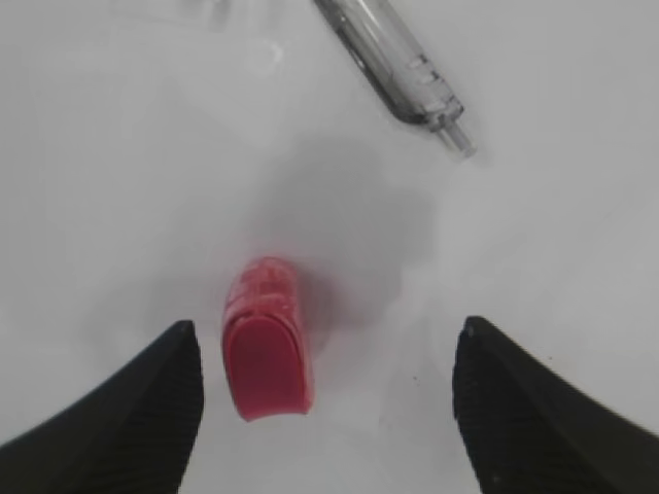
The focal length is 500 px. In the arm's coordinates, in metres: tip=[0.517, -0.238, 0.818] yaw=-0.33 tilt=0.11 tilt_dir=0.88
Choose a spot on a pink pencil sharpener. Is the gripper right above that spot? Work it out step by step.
Pink pencil sharpener: at (268, 340)
Going straight down, the gripper lands at: (320, 280)
Error right in the picture: about -0.014 m
Error up in the picture: about 0.001 m
Picture right, in the arm's axes = (cos(yaw), sin(yaw)) = (cos(-0.33), sin(-0.33)) = (0.946, -0.324)
Picture up, in the arm's axes = (-sin(yaw), cos(yaw)) = (0.324, 0.946)
Move = error right * picture right + error up * picture up = -0.014 * (0.946, -0.324) + 0.001 * (0.324, 0.946) = (-0.013, 0.005) m
Goal = tip + move = (0.517, -0.238) + (-0.013, 0.005) = (0.504, -0.233) m
Distance to move = sqrt((-0.013)^2 + 0.005^2) = 0.014 m
Lined up (within 0.02 m)? 0.014 < 0.02, so yes
